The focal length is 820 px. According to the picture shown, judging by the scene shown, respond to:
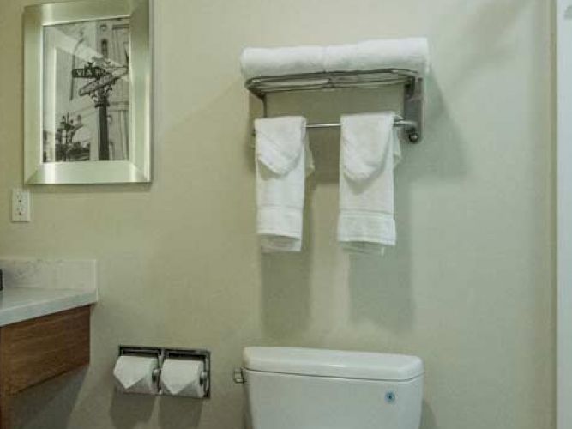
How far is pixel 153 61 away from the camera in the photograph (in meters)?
2.23

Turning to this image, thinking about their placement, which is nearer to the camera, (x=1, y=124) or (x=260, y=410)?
(x=260, y=410)

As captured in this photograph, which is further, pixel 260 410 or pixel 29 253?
pixel 29 253

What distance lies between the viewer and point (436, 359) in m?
2.11

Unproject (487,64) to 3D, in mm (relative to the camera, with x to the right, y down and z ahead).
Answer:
(478, -365, 2089)

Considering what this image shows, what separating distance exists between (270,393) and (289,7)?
100 cm

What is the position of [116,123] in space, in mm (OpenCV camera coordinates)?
(-478, -257, 2244)

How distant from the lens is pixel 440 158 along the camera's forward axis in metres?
2.10

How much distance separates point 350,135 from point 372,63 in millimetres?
175

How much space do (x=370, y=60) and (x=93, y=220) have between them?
89 cm

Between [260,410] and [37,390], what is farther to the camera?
[37,390]

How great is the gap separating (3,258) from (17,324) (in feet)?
1.88

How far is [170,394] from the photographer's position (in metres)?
2.12

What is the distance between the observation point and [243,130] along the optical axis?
218cm

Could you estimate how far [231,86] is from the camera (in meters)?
2.19

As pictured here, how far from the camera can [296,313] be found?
7.11ft

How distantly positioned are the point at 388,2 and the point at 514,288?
77cm

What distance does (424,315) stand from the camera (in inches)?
83.2

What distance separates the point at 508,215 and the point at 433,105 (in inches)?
12.6

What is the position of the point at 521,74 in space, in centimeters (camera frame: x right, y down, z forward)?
(55, -34, 207)

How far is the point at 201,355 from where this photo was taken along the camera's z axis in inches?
86.7
